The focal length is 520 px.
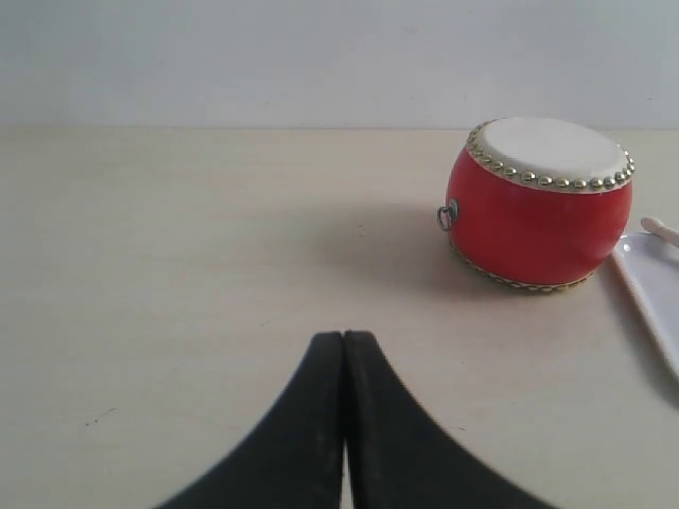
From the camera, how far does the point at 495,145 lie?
37.6 cm

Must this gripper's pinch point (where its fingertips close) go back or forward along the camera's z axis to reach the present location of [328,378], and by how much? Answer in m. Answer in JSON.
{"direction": "back", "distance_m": 0.027}

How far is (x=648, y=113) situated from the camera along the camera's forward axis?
27.65 inches

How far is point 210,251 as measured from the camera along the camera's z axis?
432mm

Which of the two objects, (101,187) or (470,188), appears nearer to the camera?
(470,188)

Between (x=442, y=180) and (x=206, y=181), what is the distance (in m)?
0.249

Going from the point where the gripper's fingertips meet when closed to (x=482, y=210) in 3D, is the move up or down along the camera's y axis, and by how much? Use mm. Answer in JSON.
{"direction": "up", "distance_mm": 47}

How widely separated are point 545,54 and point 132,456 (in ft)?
2.016

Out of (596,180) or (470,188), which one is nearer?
(596,180)

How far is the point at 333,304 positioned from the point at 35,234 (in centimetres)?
26.2

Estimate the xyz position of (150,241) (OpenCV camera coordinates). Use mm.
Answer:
(-158, 9, 442)

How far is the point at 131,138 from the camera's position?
24.23 inches

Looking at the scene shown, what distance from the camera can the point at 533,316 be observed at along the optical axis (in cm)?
38.0

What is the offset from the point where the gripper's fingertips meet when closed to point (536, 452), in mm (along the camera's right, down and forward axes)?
(107, 89, 168)

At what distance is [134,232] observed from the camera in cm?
45.1

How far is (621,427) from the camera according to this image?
0.304 meters

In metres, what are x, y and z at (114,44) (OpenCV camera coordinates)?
(-0.252, -0.211, 0.594)

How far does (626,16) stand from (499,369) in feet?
1.666

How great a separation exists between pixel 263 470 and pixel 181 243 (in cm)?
39.4

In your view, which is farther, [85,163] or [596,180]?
[85,163]

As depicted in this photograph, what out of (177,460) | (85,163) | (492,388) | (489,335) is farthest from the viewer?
(85,163)

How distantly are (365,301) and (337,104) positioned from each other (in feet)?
1.130

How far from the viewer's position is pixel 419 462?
0.068 m

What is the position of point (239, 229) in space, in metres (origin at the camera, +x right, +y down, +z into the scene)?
(-0.087, -0.001, 0.464)

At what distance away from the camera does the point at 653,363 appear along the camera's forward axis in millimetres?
347

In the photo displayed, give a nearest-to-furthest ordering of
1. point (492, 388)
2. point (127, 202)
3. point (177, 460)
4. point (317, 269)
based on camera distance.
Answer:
1. point (177, 460)
2. point (492, 388)
3. point (317, 269)
4. point (127, 202)

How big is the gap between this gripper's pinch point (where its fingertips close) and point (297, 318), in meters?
0.253
